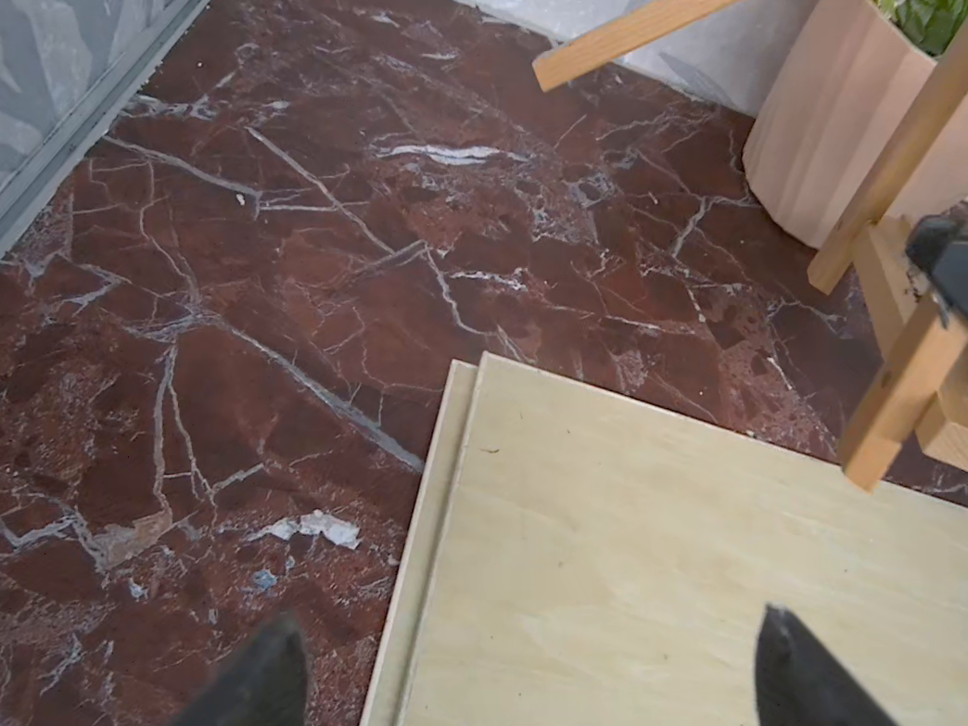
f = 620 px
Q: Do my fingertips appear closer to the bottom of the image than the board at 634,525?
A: Yes.
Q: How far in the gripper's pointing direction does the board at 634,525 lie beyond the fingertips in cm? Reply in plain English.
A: The along-axis distance from the fingertips to the board at 634,525 works out to 21.4 centimeters.
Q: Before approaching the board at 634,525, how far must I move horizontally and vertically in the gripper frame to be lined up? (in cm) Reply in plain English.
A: In the gripper's own frame, pointing the fingers straight at the board at 634,525 calls for a shift of 6.4 centimeters right and 19.9 centimeters down.
